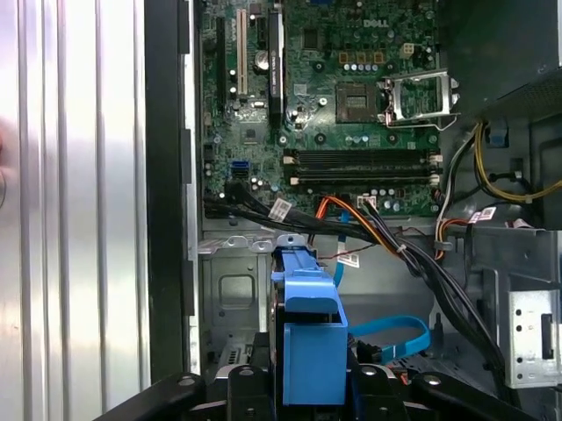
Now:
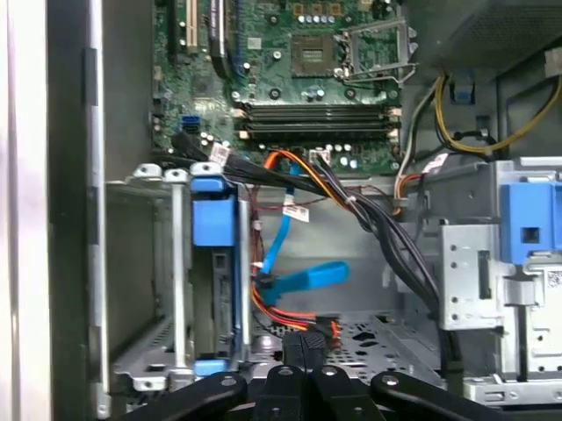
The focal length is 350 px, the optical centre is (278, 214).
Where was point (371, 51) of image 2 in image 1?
[411, 97]
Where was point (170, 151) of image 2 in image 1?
[222, 196]
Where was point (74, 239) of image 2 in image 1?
[173, 312]
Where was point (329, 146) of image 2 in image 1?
[374, 191]
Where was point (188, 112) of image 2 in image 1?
[236, 156]
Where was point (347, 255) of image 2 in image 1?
[388, 292]
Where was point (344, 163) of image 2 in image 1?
[387, 206]
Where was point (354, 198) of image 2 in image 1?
[404, 246]
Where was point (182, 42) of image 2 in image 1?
[232, 89]
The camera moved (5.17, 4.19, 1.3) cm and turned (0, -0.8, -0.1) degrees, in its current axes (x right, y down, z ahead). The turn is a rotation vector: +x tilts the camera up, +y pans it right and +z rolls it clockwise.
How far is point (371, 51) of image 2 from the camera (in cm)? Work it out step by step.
Same point in image 1: (411, 97)
Lens distortion: small
Corrected for the turn = (411, 97) rotated by (0, 0.8, 0.1) degrees = (417, 97)
Disparity in x = 417 − 371 = 46 px
Pixels from centre = 417 − 278 = 139 px
Depth = (focal length × move right − pixels from centre × move ahead) / disparity = (350 × 5.17 − 139 × 1.3) / 46 = (1809.5 − 180.7) / 46 = 1628.8 / 46 = 35.4 cm
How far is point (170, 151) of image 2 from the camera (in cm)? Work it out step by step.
Same point in image 1: (222, 196)
Lens distortion: small
Corrected for the turn = (222, 196) rotated by (0, 0.8, 0.1) degrees = (227, 196)
Disparity in x = 227 − 170 = 57 px
Pixels from centre = 227 − 278 = -51 px
Depth = (focal length × move right − pixels from centre × move ahead) / disparity = (350 × 5.17 − (-51) × 1.3) / 57 = (1809.5 − (-66.3)) / 57 = 1875.8 / 57 = 32.9 cm
